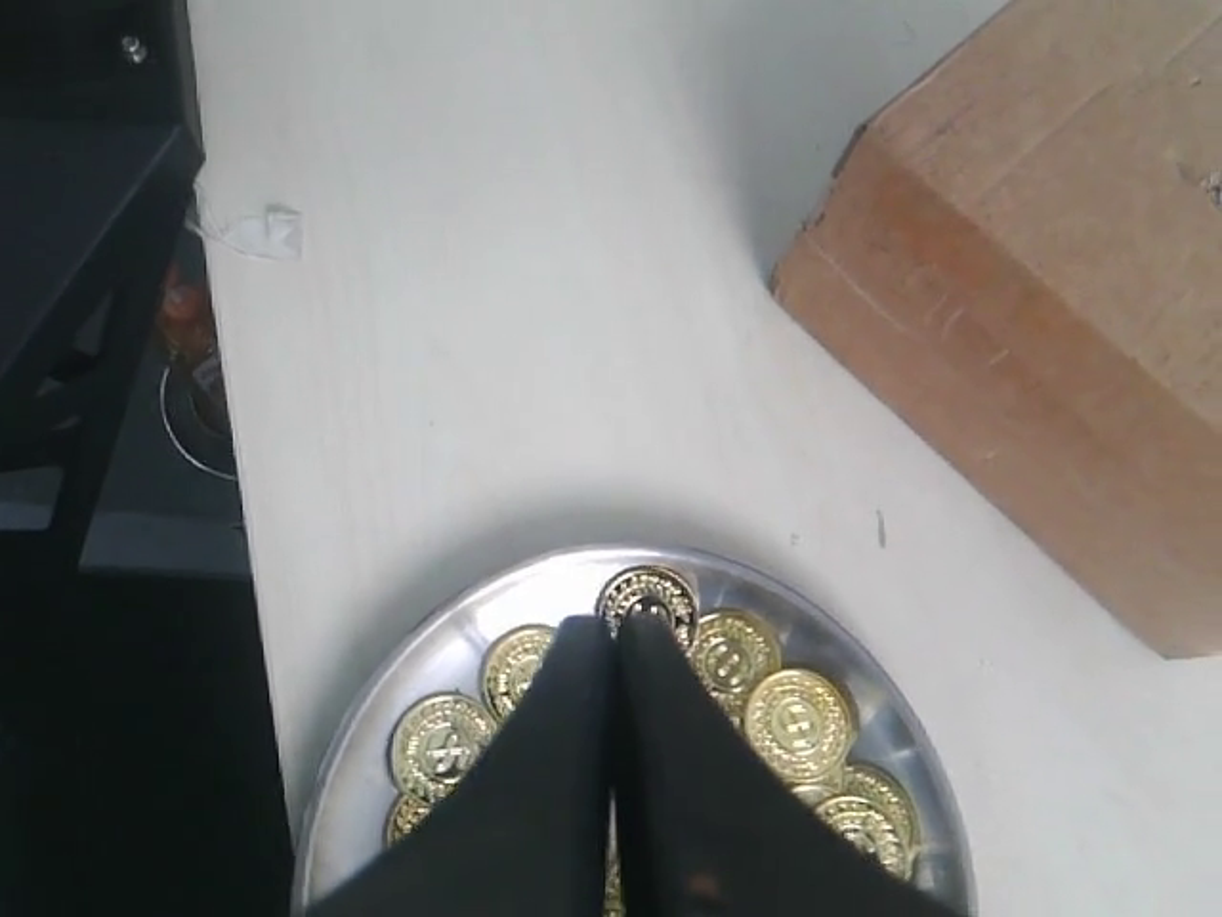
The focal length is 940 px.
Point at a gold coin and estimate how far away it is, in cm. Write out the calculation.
Position in the image: (516, 658)
Edges: (488, 705), (531, 626)
Apparent span = sqrt((531 - 488)**2 + (705 - 626)**2) = 90 px
Actual span ~ 2.9 cm
Distance from the camera = focal length * actual span / apparent span = 940 * 2.9 / 90 = 30.3 cm
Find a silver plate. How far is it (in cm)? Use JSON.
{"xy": [554, 587], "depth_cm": 32.2}
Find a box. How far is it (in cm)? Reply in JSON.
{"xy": [1007, 262], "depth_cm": 26.7}
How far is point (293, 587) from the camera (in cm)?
32.2
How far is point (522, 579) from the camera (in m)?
0.32
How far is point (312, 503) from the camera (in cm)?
33.3
